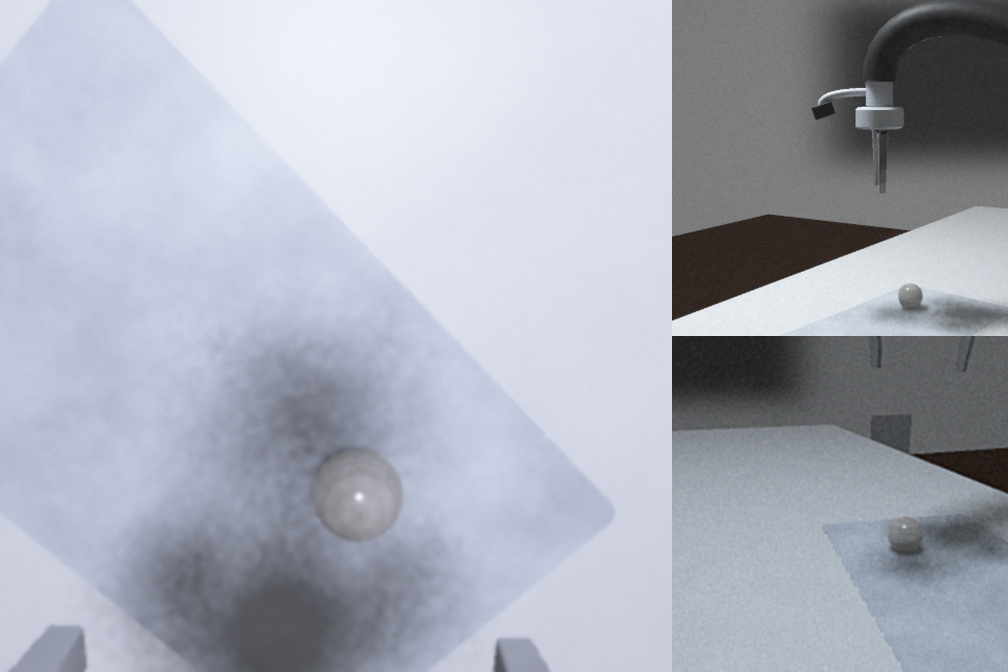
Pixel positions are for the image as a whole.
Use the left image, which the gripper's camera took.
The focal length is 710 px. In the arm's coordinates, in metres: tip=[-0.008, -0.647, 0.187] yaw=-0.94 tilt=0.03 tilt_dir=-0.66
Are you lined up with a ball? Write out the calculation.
Ball: pixel (358, 495)
Spot straight below the gripper: (313, 375)
Error right in the image ≈ 0.023 m
Error up in the image ≈ -0.047 m
Image right, in the arm's axes = (cos(yaw), sin(yaw)) = (cos(-0.94), sin(-0.94)) = (0.590, -0.808)
Image up, in the arm's axes = (-sin(yaw), cos(yaw)) = (0.808, 0.590)
Move = error right · image right + error up · image up = 0.023 · (0.590, -0.808) + (-0.047) · (0.808, 0.590) = (-0.024, -0.046) m
New position = tip + move = (-0.008, -0.647) + (-0.024, -0.046) = (-0.032, -0.693) m
Distance to move = √((-0.024)² + (-0.046)²) = 0.052 m
Lined up (within 0.02 m)? 0.052 ≥ 0.02, so no
